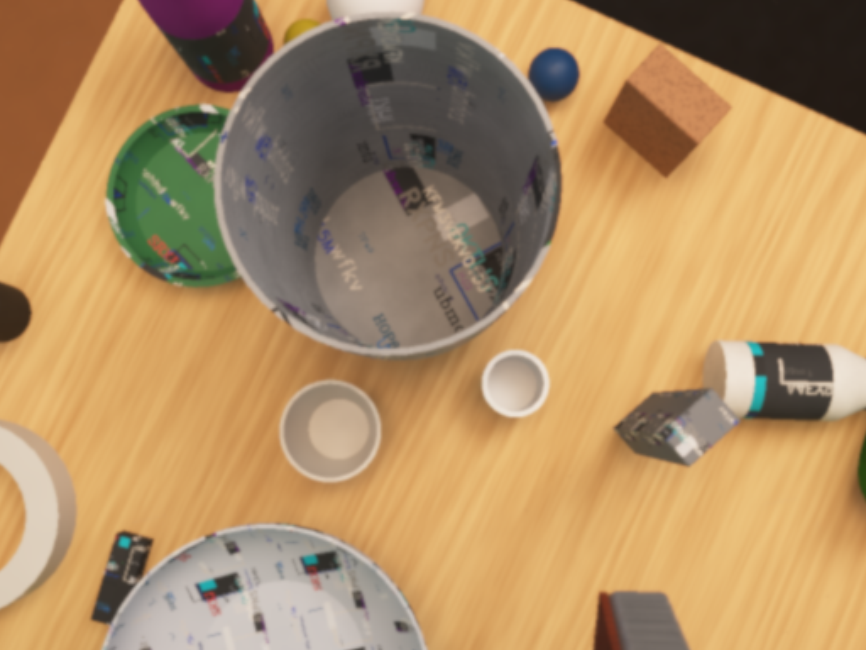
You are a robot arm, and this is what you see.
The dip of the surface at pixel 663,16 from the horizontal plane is 90°.
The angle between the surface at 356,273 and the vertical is 90°.
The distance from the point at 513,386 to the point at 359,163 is 158mm.
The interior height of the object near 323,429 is 36mm.
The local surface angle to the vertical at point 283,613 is 90°.
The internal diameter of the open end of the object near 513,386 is 32mm.
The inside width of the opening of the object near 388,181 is 132mm.
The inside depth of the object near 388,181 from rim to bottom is 173mm.
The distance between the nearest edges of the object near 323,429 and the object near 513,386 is 59mm.
